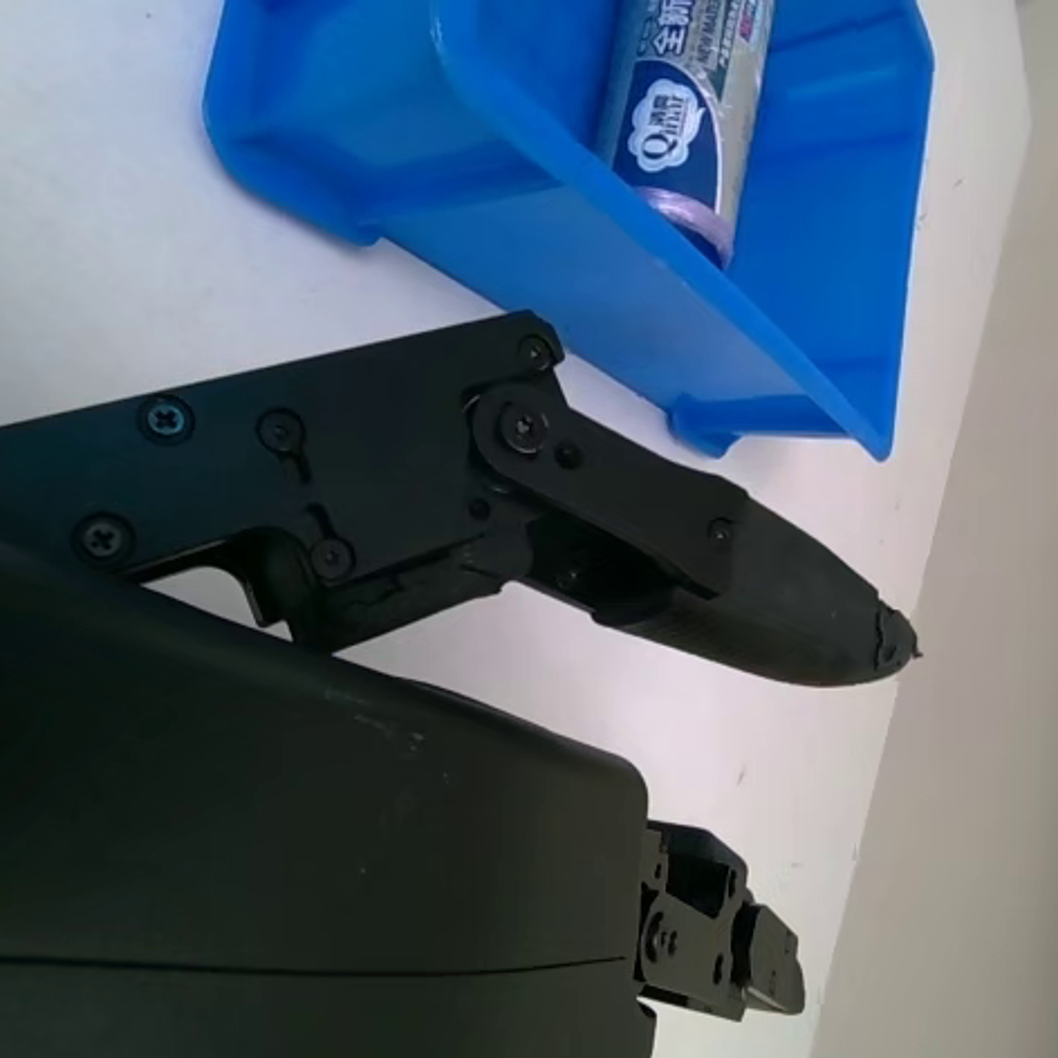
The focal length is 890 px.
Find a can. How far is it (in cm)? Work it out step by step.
Location: (687, 72)
Edges: (605, 108), (751, 134)
Apparent size = sqrt((751 - 605)^2 + (134 - 108)^2) = 148 px
Physical size ≈ 4.4 cm
Distance from the camera = focal length * physical size / apparent size = 890 * 4.4 / 148 = 26.5 cm
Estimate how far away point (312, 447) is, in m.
0.074
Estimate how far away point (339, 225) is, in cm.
19.1
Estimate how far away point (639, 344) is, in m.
0.245
